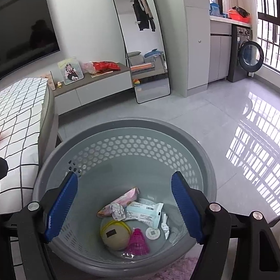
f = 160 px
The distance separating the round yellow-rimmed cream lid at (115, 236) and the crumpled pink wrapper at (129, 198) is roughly 11.5cm.
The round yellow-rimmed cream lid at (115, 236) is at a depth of 31.6cm.
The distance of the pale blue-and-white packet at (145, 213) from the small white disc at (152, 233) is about 5.8cm.
